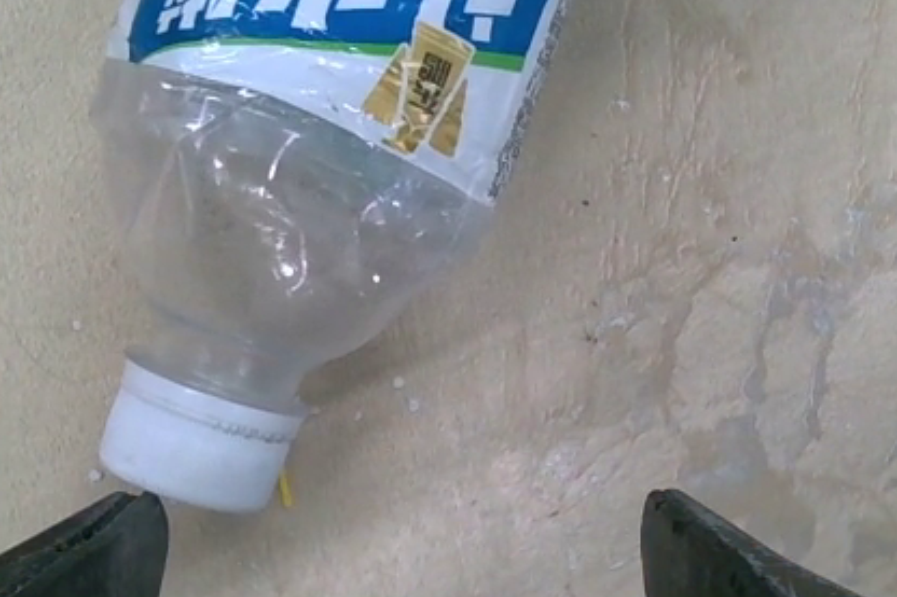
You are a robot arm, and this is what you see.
1. Reading the picture downward from its upper edge, which comes last, the bottle @ (335,31) or the white cap @ (195,447)?
the white cap
2. Would moving the gripper rightward in the image take it from the bottle @ (335,31) toward the white cap @ (195,447)?
no
3. Which way would a fan aimed from the bottle @ (335,31) at the white cap @ (195,447) push the air, left or right as seen by the camera?
left
